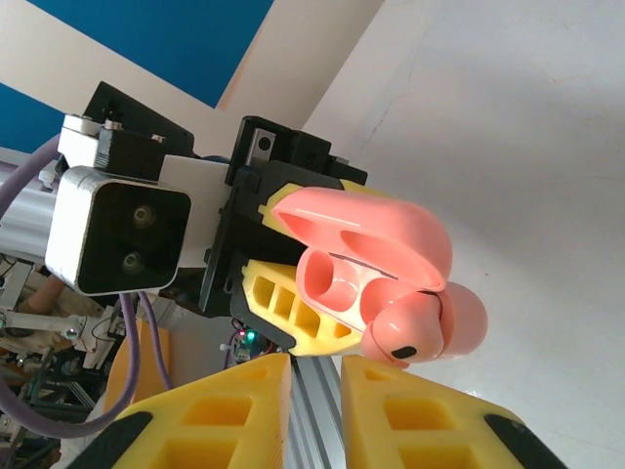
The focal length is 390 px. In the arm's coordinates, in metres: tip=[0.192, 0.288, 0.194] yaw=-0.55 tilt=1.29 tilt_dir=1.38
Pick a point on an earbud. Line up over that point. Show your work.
Earbud: pixel (415, 330)
Where the gripper would land: (608, 449)
Error right in the picture ~ 0.022 m (as if seen from straight overhead; perspective puts the point's pixel left of the landing spot)
Error up in the picture ~ 0.006 m
Picture right, in the arm's axes = (cos(yaw), sin(yaw)) = (cos(-0.55), sin(-0.55)) = (0.853, -0.523)
Picture up, in the arm's axes = (-sin(yaw), cos(yaw)) = (0.523, 0.853)
Move = error right * picture right + error up * picture up = 0.022 * (0.853, -0.523) + 0.006 * (0.523, 0.853) = (0.022, -0.006) m
Target = tip + move = (0.192, 0.288) + (0.022, -0.006) = (0.214, 0.282) m
Distance to move = sqrt(0.022**2 + (-0.006)**2) = 0.023 m
Lined up already (within 0.02 m)? 0.023 >= 0.02, so no
